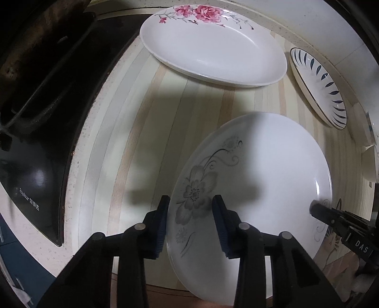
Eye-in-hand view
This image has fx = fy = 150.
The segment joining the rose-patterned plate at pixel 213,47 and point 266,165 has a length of 18.7 cm.
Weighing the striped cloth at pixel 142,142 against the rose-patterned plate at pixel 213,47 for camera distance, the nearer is the striped cloth.
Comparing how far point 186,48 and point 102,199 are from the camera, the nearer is point 102,199.
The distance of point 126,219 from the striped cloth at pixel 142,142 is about 8.4 cm.
